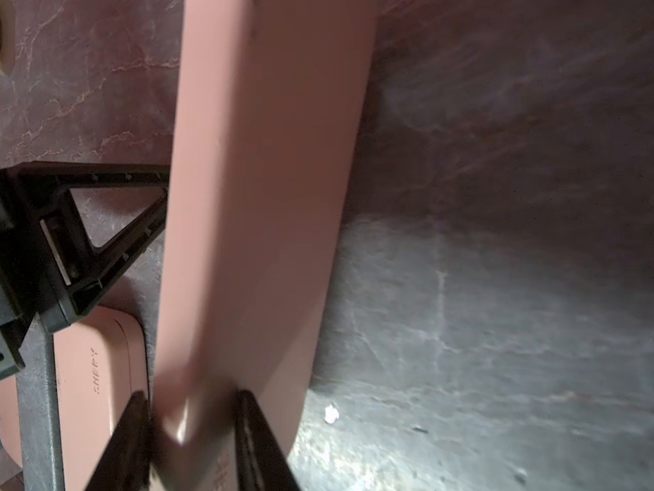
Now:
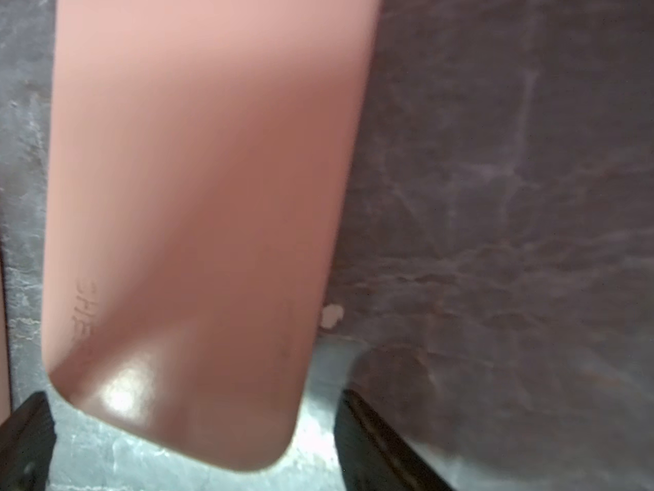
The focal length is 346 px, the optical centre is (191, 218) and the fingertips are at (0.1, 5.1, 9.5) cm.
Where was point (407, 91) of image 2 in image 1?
[363, 273]
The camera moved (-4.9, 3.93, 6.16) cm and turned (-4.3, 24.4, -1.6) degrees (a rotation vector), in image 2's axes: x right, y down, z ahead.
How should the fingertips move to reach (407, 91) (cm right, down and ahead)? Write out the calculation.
Same point in image 1: (363, 273)
Lens distortion: small
Corrected for the turn = (363, 273) rotated by (4.3, -24.4, 1.6) degrees = (201, 244)
Parallax in x = 201 - 407 = -206 px
Pixels from centre = 201 - 191 = 10 px
Depth = (focal length · move right - pixels from centre · move ahead) / parallax = (346 · (-4.9) - 10 · 6.16) / (-206) = (-1695.4 - 61.6) / (-206) = -1757 / (-206) = 8.5 cm
Right of the camera ≈ 5.3 cm
Down from the camera ≈ -2.9 cm
From the fingertips = (right, down, depth) - fingertips = (5.3, -2.9, 8.5) - (0.1, 5.1, 9.5) = (5.2, -8.0, -1.0) cm
Between the fingers? no
